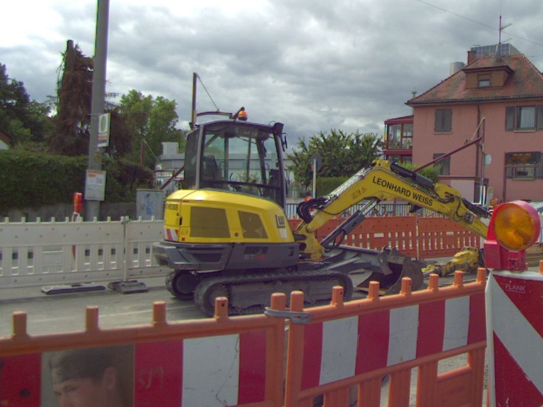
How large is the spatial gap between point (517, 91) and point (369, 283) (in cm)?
2914

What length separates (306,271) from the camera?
7.49 metres

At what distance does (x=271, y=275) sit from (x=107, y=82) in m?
11.3

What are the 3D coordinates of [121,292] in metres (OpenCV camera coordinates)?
(-2.19, 1.27, 8.53)

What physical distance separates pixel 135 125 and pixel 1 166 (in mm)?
5398

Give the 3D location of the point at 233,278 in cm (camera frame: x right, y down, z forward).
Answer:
(-46, 89, 707)

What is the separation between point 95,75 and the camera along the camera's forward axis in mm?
16668

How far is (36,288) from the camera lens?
898 centimetres

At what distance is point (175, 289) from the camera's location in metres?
8.26

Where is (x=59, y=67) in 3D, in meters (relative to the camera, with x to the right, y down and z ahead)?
(-7.16, -4.44, 19.53)

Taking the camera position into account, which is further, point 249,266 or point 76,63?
point 76,63

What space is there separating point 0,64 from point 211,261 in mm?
82225

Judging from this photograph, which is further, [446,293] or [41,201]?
[41,201]

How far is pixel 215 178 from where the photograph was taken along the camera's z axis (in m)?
7.69

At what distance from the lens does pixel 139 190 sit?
1738 cm

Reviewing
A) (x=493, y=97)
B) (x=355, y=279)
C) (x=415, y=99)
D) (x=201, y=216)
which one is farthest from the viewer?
(x=415, y=99)

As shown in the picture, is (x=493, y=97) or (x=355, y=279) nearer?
(x=355, y=279)

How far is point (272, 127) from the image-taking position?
7.95m

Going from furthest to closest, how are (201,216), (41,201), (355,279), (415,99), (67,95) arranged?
(415,99) > (67,95) > (41,201) > (355,279) > (201,216)

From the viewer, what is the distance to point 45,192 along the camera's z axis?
16.5 metres

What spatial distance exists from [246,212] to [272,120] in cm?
143

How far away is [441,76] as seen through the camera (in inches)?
1524

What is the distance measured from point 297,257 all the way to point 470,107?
3108cm
